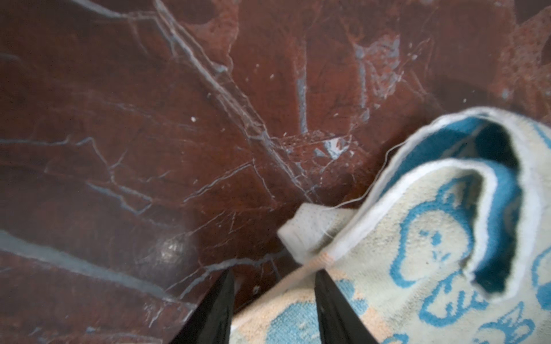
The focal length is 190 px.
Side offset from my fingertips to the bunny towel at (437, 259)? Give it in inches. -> Something like 3.3 in right.
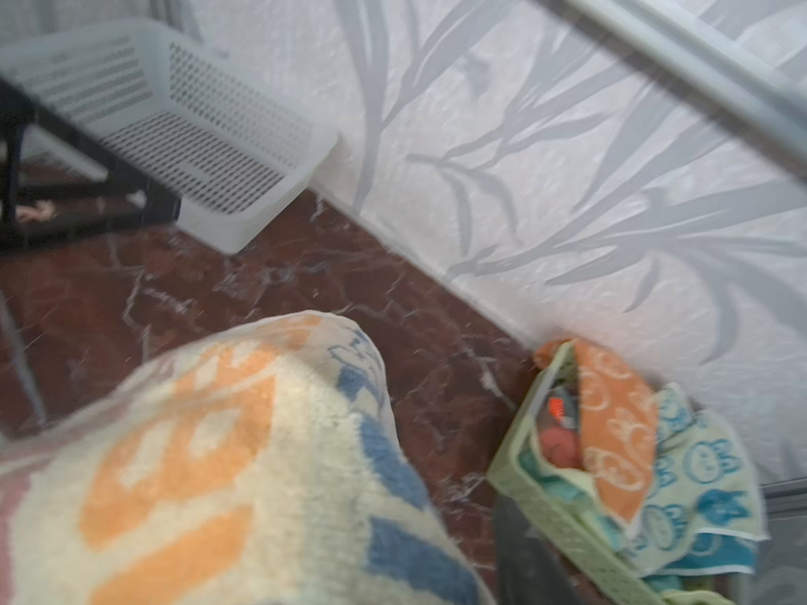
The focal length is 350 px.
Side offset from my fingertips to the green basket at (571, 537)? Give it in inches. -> Something like 6.9 in right.
